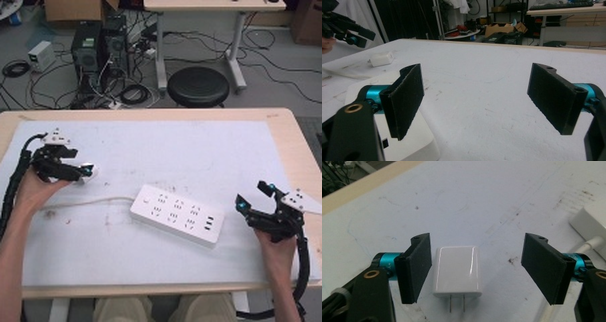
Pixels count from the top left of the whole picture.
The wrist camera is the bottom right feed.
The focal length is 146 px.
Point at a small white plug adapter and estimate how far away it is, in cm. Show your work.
Pixel: (458, 270)
Opposite edges: (434, 278), (479, 278)
Size in pixels = 479 − 434 = 45 px
Physical size ≈ 4.3 cm
Depth = focal length × physical size / size in pixels = 146 × 4.3 / 45 = 14.0 cm
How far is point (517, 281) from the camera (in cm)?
16.3
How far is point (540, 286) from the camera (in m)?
0.089
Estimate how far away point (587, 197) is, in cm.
22.4
